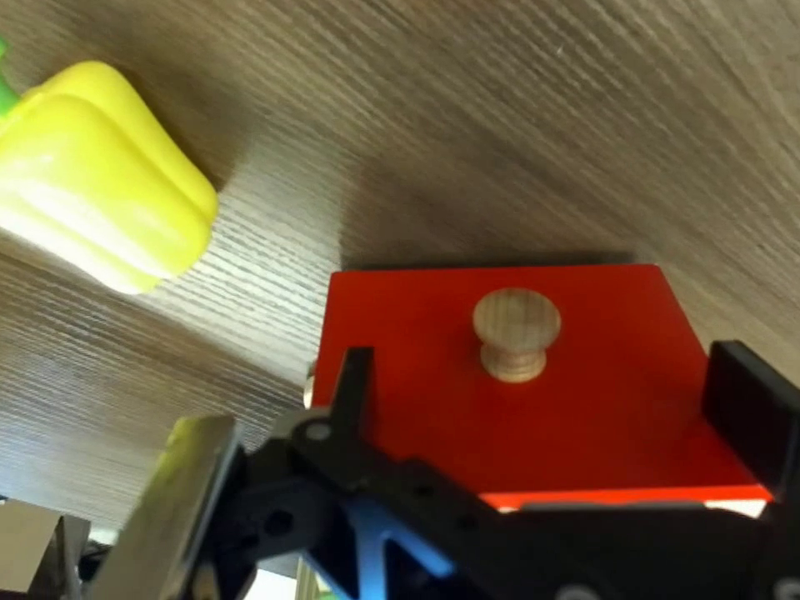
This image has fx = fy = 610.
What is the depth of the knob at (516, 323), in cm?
17.2
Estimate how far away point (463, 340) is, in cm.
18.7
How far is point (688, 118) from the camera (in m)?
0.194
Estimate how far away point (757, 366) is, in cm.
14.1
